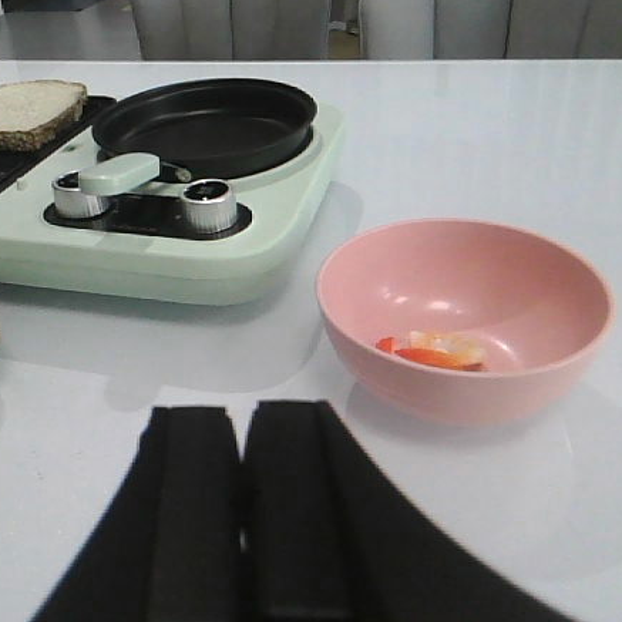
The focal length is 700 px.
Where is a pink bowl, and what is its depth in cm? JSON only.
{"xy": [500, 285], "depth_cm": 37.8}
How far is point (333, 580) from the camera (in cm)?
7.8
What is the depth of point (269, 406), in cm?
11.3
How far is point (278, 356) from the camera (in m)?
0.394
